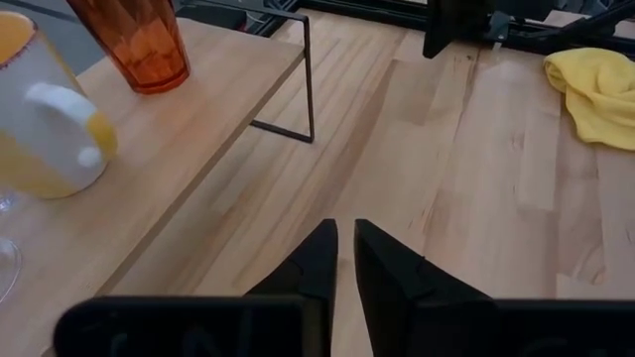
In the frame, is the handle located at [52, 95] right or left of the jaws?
left
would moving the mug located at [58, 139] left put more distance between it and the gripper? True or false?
true
